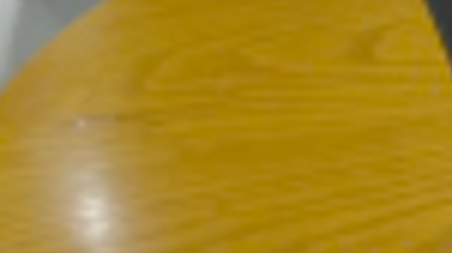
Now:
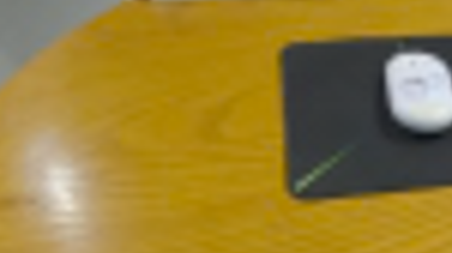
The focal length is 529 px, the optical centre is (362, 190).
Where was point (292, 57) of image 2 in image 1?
out of view
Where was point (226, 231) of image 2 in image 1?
[401, 151]
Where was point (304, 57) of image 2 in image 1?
out of view
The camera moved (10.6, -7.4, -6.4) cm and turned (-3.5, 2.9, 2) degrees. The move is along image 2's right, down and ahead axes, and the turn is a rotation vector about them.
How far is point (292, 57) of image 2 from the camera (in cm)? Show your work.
In image 1: out of view, so can't triangulate
Estimated depth ≈ 51.1 cm
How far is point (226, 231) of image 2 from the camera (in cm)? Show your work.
In image 1: (401, 151)
Lens distortion: small
Corrected for the turn = (401, 151) rotated by (3.5, -2.9, -2) degrees = (372, 118)
Shift in x = 372 - 226 = 146 px
Pixels from centre = 372 - 362 = 10 px
Depth = (focal length · move right - pixels from centre · move ahead) / shift = (529 · 10.6 - 10 · (-6.4)) / 146 = (5607.4 - (-64)) / 146 = 5671.4 / 146 = 38.8 cm
